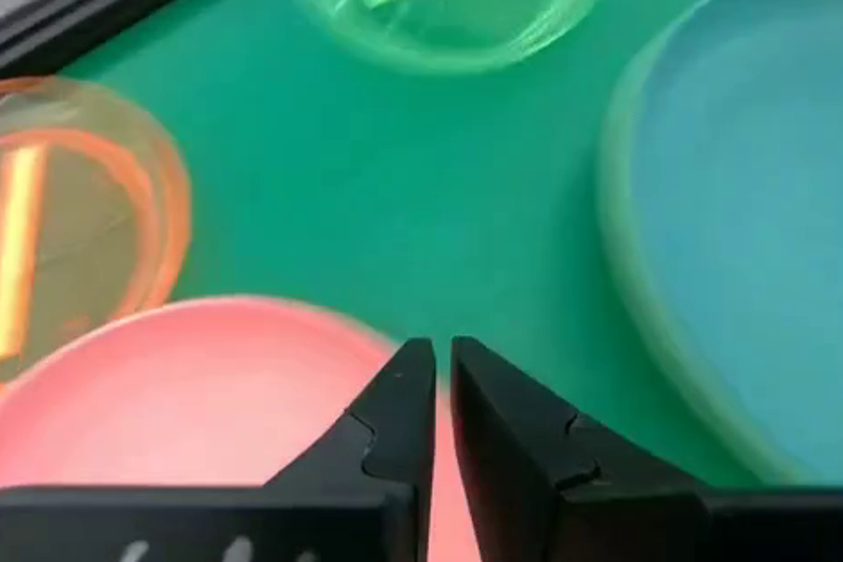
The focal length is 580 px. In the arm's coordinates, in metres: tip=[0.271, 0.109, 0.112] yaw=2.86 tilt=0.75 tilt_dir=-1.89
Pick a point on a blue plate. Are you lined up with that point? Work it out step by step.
Blue plate: at (779, 166)
Going straight down, the gripper lands at: (403, 442)
Gap right in the image: about 0.163 m
Gap up in the image: about 0.111 m
Image right, in the arm's axes = (cos(yaw), sin(yaw)) = (cos(2.86), sin(2.86)) = (-0.961, 0.278)
Image up, in the arm's axes = (-sin(yaw), cos(yaw)) = (-0.278, -0.961)
Move = gap right * image right + gap up * image up = 0.163 * (-0.961, 0.278) + 0.111 * (-0.278, -0.961) = (-0.188, -0.061) m
Target = tip + move = (0.271, 0.109) + (-0.188, -0.061) = (0.083, 0.048) m
Length of the move = sqrt((-0.188)^2 + (-0.061)^2) = 0.198 m
Lined up (within 0.02 m)? 0.198 >= 0.02, so no
